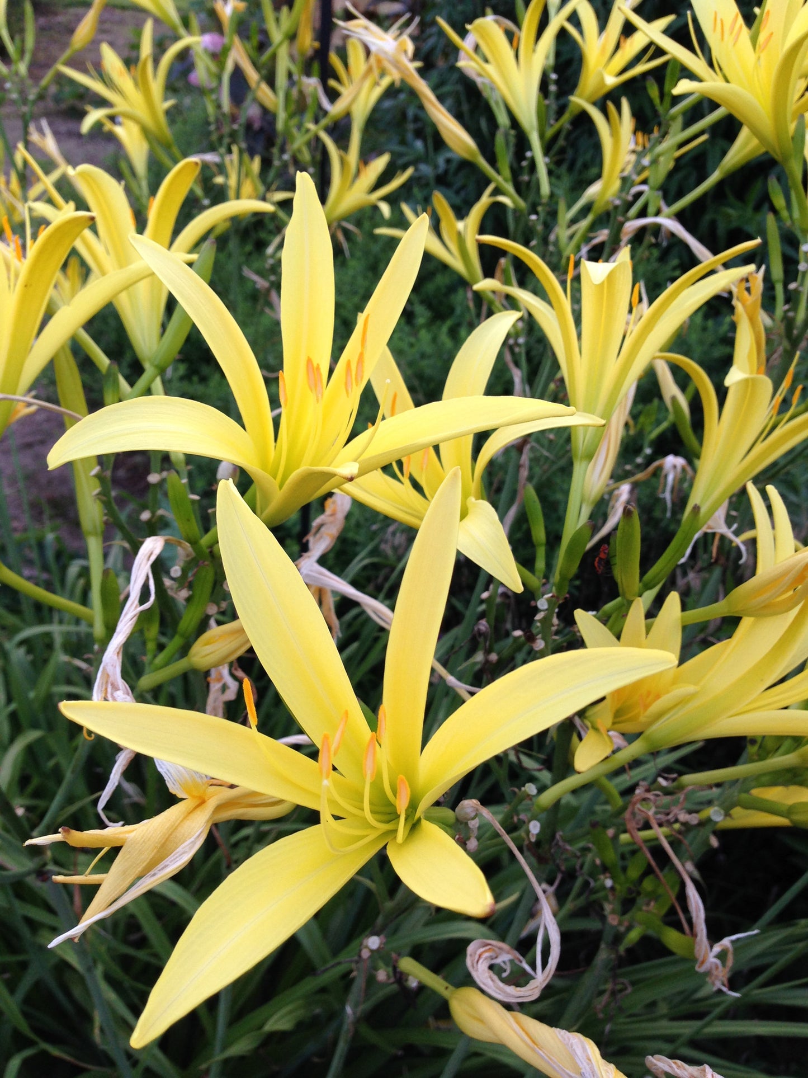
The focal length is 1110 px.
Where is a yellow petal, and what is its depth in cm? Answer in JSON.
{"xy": [418, 626], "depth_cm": 23.0}
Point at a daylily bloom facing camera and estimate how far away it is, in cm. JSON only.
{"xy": [350, 749], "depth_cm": 24.1}
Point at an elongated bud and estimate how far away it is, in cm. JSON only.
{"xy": [628, 554], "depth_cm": 26.7}
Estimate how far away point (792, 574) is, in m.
0.251
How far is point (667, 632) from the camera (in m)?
0.279
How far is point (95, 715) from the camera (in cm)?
21.4
